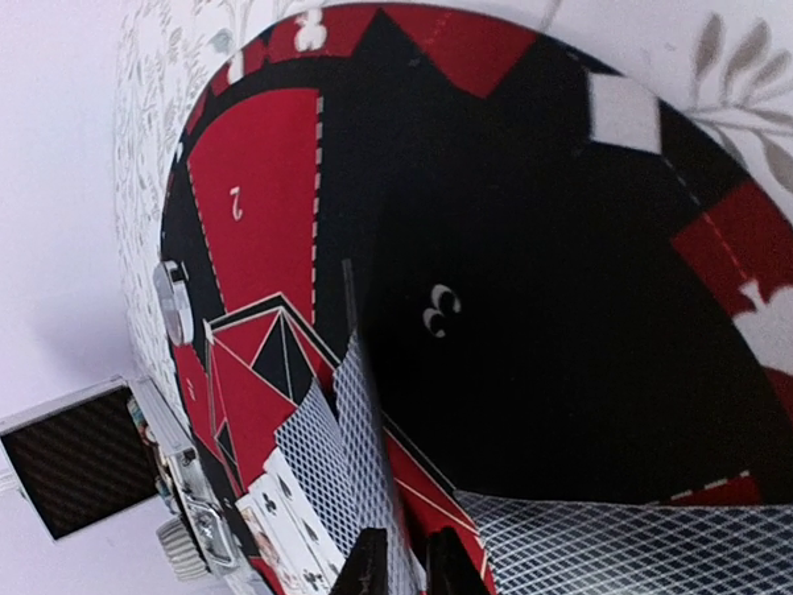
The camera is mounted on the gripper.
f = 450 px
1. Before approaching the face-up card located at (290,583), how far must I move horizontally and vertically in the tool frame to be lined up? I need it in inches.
3.1 inches left; 8.1 inches down.
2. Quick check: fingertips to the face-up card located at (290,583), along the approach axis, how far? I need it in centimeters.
10.6 centimeters.
